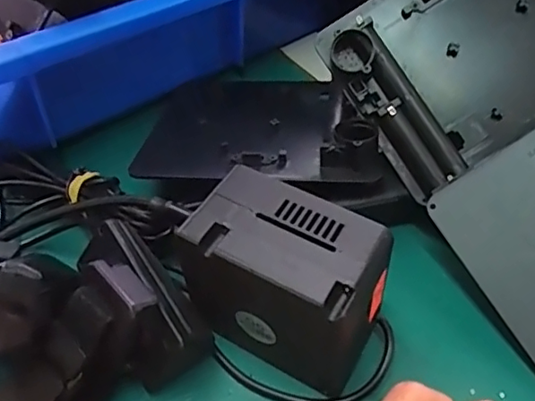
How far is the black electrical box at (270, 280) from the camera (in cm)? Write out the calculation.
Edge pixels: (177, 228), (373, 327)
Physical size ≈ 9.3 cm
Apparent size = sqrt((373 - 177)^2 + (327 - 228)^2) = 220 px
Focal length ≈ 560 px
Depth = focal length * physical size / apparent size = 560 * 9.3 / 220 = 23.7 cm
